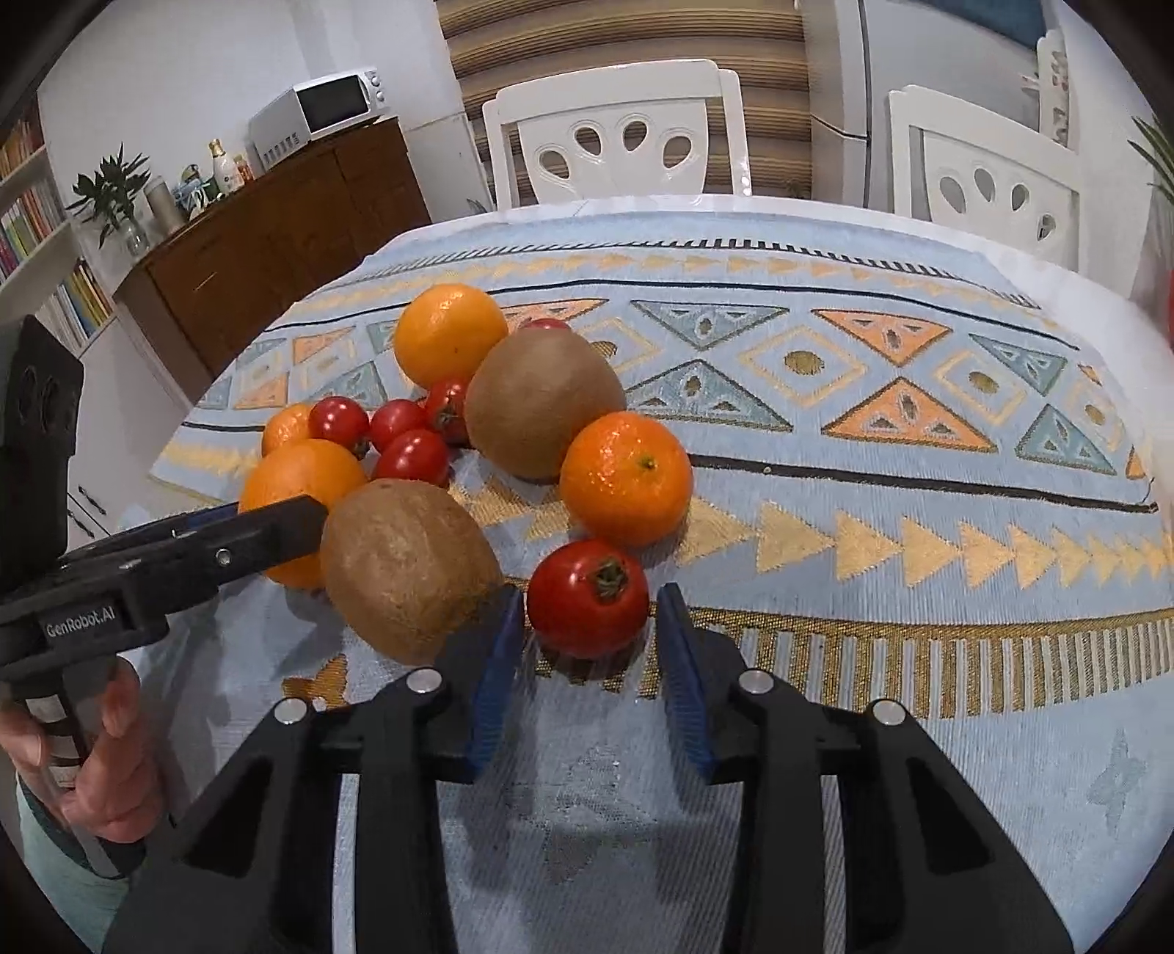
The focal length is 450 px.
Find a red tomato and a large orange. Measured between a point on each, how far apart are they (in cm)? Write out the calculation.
Red tomato: pixel (588, 591), depth ~ 11.2 cm
Large orange: pixel (625, 481), depth ~ 13.0 cm
Gap across the image ~ 2.9 cm
Depth gap = 13.0 - 11.2 = 1.8 cm
Straight-line distance = sqrt(gap across the image**2 + depth gap**2) = sqrt(2.9**2 + 1.8**2) = 3.4 cm
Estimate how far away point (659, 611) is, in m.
0.111
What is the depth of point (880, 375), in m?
0.174
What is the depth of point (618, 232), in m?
0.334
